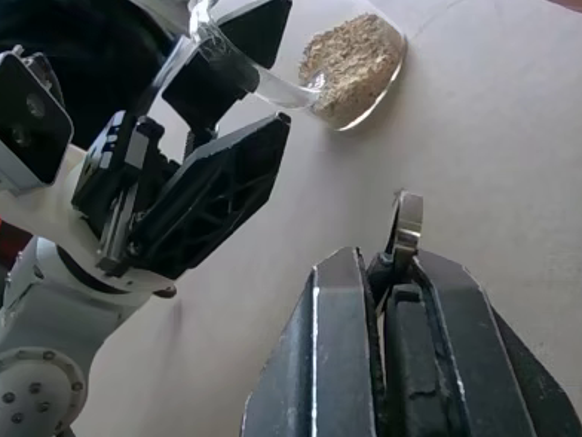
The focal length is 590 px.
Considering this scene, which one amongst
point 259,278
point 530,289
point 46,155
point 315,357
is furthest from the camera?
point 259,278

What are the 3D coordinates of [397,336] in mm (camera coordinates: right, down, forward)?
(13, 14, 72)

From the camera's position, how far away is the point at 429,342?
7.0 cm

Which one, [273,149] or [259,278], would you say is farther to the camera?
[259,278]

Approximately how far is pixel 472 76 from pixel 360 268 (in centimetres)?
18.0

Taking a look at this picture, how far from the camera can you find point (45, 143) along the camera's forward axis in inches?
9.41

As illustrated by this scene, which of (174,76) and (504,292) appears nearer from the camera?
(504,292)

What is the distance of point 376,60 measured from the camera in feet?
0.94

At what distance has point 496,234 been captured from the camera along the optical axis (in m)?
0.19

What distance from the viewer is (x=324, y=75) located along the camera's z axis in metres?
0.29

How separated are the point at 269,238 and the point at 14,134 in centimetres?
13.8

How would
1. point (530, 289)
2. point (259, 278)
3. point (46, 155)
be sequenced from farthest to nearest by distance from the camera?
point (259, 278) > point (46, 155) > point (530, 289)

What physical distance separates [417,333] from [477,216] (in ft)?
0.47

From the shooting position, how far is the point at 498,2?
0.25 metres

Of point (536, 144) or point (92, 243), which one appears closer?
point (536, 144)

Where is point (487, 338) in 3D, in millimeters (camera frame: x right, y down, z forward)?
(23, 14, 68)

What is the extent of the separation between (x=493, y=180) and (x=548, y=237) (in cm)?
3.5

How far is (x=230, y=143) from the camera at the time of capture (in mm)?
203

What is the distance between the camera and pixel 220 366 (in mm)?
296

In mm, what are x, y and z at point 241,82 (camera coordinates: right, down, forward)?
(-21, -58, 257)

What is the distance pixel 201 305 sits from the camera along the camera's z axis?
34.7 cm

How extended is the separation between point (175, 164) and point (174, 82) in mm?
36

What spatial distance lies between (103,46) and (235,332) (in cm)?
77.8
